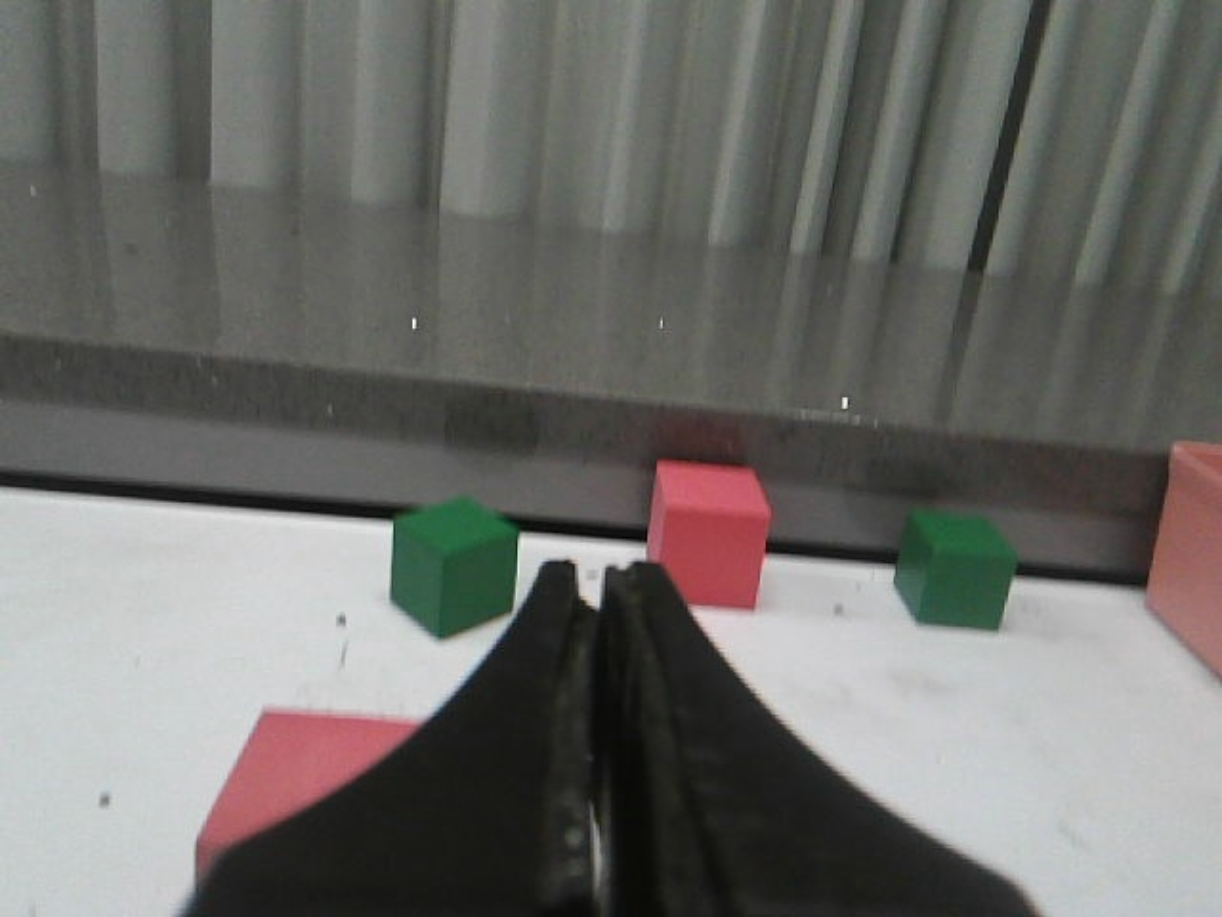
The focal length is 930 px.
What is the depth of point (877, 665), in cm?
49.8
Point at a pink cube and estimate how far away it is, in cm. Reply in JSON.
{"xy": [711, 514], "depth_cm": 51.2}
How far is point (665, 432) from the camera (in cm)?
57.5
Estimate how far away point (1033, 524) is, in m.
0.600
